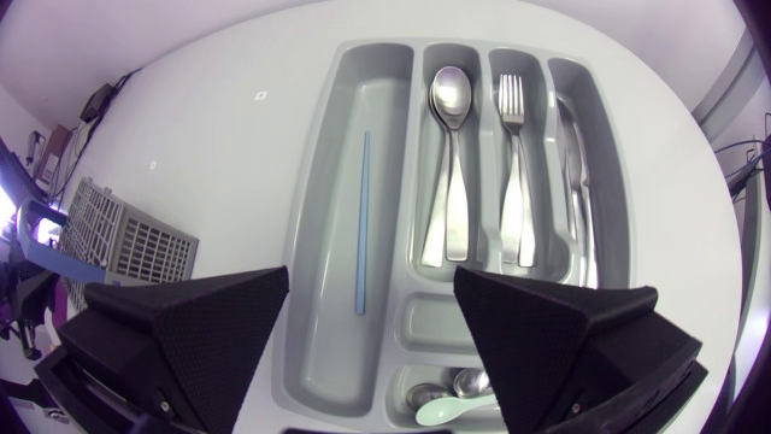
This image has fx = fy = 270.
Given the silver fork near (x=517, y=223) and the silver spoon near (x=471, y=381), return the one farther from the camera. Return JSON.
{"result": "silver fork"}
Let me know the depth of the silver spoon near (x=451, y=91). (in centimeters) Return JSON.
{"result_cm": 25.2}
